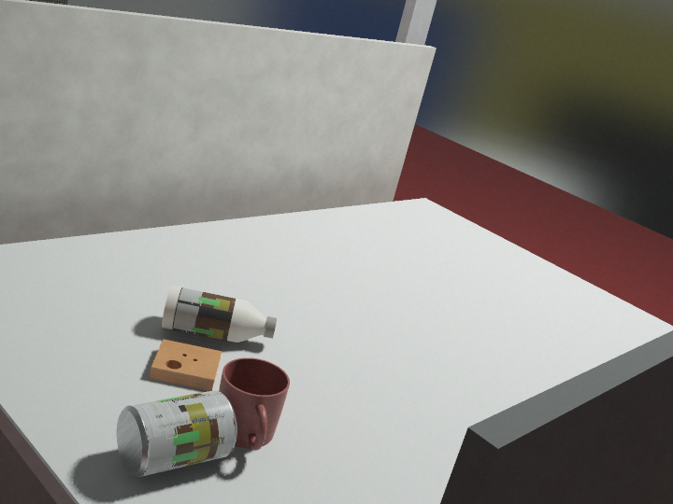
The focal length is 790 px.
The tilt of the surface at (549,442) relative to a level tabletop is 90°.
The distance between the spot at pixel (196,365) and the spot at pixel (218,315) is 9.5 cm.
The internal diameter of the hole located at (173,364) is 2.1 cm.
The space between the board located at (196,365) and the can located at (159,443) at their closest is 8.7 cm.
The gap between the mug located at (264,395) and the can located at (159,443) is 1.0 cm.
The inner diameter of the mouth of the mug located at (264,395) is 7.4 cm.
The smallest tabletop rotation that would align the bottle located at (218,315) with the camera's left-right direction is 1°.
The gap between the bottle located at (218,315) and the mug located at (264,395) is 13.9 cm.
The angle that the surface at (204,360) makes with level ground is 0°.
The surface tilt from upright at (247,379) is 2°.
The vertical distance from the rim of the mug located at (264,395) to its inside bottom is 7.3 cm.
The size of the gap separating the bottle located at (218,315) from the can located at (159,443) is 19.5 cm.
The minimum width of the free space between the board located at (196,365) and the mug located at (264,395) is 4.3 cm.
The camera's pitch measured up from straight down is 68°.
